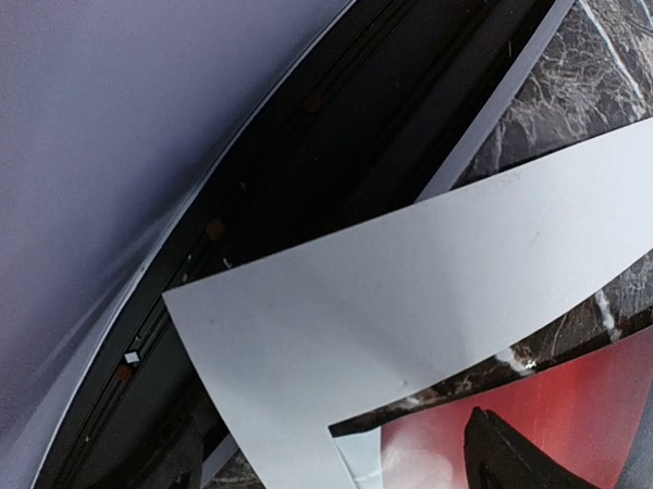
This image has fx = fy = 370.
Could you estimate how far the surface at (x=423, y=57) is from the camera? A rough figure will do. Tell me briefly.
Approximately 13 cm.
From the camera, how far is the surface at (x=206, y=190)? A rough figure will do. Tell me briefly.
Around 13 cm.
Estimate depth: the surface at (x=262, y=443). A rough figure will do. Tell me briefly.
Approximately 9 cm.
